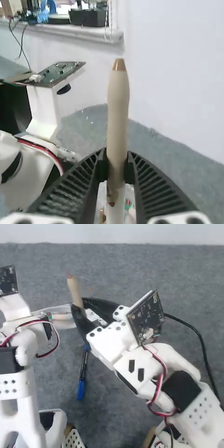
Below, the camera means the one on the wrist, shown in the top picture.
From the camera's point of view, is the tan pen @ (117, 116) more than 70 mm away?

yes

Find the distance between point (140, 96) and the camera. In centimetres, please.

Roughly 63.0 cm.

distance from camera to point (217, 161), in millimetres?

485 mm.

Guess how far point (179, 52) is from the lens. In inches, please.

Close to 19.0 in.

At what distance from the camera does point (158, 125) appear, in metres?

Estimated at 0.607 m.

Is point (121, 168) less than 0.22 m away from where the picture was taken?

yes

